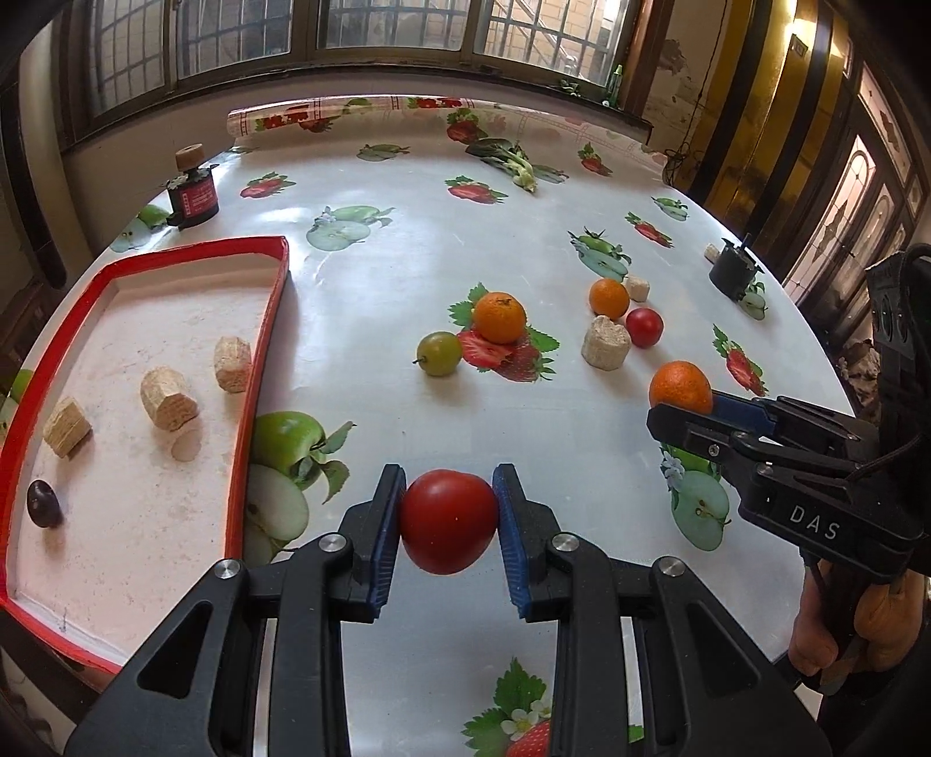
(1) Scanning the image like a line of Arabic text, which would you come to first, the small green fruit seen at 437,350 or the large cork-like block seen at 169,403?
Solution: the small green fruit
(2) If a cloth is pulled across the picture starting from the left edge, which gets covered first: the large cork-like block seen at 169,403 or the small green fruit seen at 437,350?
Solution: the large cork-like block
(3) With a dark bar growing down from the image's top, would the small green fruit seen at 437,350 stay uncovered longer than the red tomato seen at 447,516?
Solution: no
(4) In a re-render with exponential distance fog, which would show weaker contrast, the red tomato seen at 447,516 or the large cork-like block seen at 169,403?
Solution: the large cork-like block
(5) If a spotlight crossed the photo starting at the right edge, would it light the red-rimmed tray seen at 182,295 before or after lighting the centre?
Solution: after
